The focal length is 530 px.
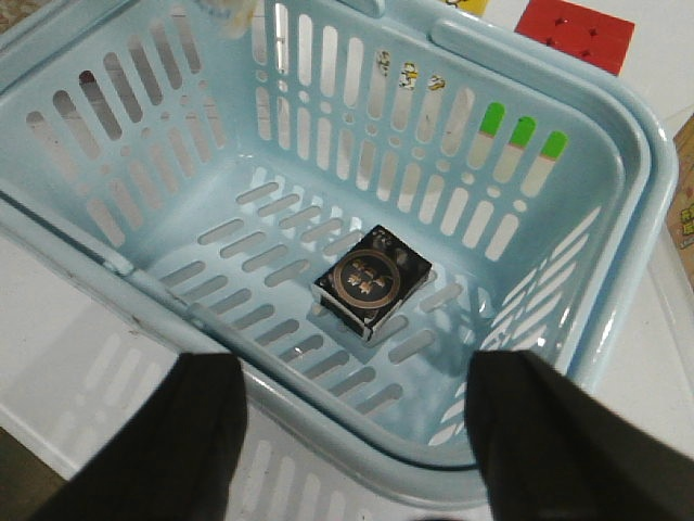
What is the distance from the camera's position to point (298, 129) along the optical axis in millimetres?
418

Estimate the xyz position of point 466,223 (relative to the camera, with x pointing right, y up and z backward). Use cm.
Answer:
(8.9, 1.8, -38.7)

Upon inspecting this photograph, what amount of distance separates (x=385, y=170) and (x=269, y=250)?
110 millimetres

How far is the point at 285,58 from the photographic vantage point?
36.8cm

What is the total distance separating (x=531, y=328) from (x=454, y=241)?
15.3 centimetres

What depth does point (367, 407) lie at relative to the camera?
36.3 centimetres

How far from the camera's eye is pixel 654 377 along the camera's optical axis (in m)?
0.390

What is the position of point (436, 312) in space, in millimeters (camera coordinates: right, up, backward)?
(70, -48, -401)

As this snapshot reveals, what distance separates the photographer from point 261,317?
0.394 m

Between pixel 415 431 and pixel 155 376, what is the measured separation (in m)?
0.184

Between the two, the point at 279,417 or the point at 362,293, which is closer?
the point at 279,417

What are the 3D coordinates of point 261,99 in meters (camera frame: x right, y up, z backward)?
(-0.063, 0.115, -0.415)

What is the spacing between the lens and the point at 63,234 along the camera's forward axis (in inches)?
8.63

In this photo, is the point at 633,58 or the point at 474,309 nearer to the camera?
the point at 474,309

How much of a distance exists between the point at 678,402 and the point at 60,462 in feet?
1.384

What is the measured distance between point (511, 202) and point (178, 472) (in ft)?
1.016

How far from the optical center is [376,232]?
408 millimetres

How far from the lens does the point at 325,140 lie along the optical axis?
41.3 cm

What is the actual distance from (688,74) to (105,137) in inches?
22.03

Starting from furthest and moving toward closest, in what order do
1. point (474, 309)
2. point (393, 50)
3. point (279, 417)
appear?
point (474, 309) > point (393, 50) > point (279, 417)

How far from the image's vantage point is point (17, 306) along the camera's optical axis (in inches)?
15.66

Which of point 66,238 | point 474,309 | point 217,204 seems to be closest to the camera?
point 66,238

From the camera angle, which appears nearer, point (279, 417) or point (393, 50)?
point (279, 417)
